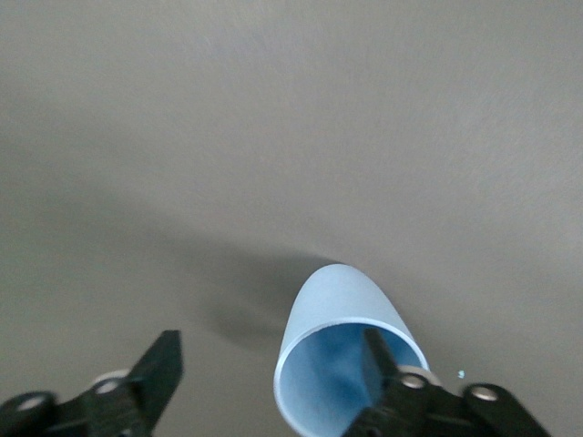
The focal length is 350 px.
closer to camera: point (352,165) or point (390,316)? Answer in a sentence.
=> That would be point (390,316).
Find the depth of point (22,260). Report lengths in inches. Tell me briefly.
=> 11.0 in or so.
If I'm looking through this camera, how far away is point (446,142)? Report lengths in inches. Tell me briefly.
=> Around 9.8 in.
